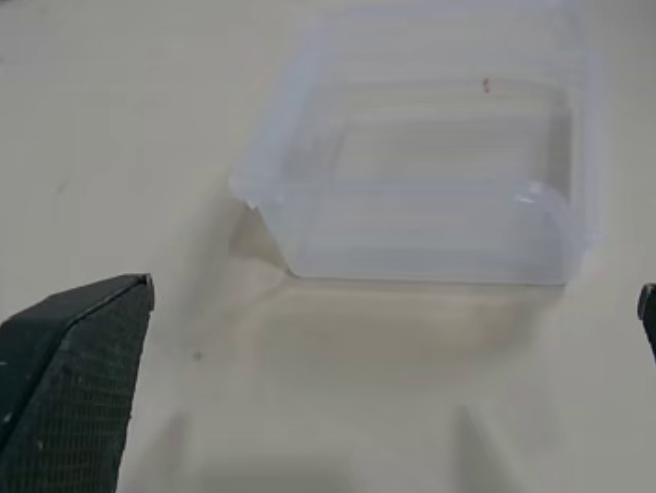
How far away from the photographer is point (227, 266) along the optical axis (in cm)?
26.3

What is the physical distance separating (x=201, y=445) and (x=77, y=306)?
137mm

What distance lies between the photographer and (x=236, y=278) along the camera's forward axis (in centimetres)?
25.8

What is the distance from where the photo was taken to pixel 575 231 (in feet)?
0.708

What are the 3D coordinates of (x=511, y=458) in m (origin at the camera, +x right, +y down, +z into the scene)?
(0.046, 0.054, 0.182)

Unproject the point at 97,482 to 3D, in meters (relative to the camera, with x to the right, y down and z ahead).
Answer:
(-0.025, 0.026, 0.081)

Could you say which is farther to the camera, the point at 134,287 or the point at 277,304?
the point at 277,304

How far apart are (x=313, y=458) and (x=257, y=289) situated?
2.78 inches

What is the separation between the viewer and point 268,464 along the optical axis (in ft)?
0.658

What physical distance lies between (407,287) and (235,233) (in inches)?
2.98

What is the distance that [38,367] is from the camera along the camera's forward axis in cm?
7.1

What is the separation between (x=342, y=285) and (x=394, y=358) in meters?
0.036

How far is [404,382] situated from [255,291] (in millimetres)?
67

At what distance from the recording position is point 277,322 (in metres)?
0.237

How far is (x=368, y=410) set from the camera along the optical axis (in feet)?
0.672

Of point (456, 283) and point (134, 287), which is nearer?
point (134, 287)

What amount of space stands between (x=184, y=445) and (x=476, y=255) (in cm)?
10.4

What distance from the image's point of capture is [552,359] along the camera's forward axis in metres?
0.199

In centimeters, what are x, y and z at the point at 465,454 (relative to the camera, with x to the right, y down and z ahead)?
(3.5, 5.4, 18.7)

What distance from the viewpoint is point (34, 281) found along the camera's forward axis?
291 mm

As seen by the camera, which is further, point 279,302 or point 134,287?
point 279,302
